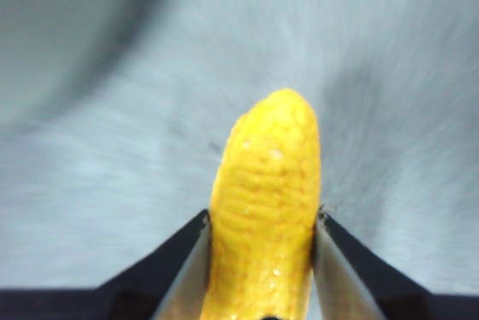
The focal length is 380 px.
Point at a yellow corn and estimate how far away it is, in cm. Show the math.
Position in the image: (265, 188)
Edge pixels: (210, 216), (313, 227)
Size in the image = sqrt((313 - 210)**2 + (227 - 216)**2) = 104 px
True size ~ 3.2 cm
Depth = focal length * true size / size in the image = 380 * 3.2 / 104 = 11.7 cm
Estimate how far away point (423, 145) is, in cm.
20.3
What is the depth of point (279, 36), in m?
0.213
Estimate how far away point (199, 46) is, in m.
0.219
